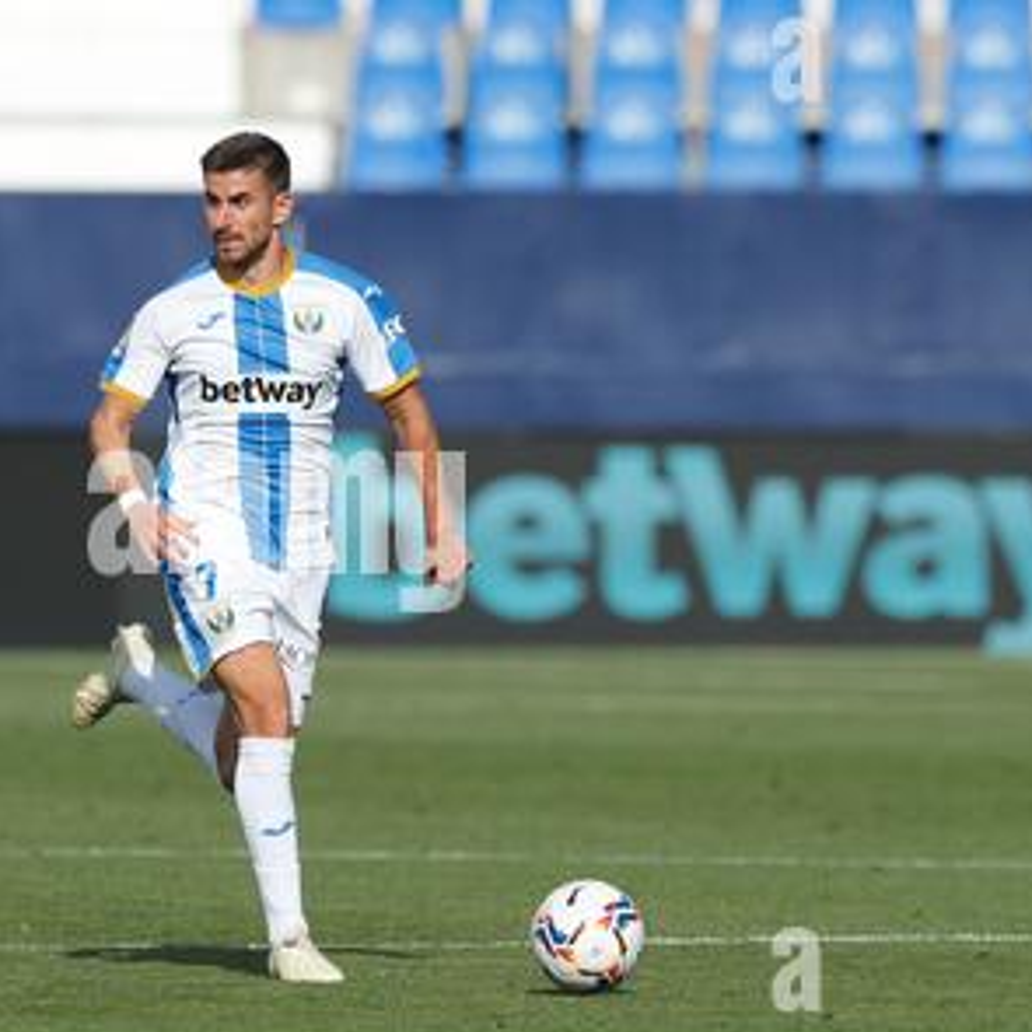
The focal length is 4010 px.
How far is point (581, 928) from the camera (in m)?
10.688
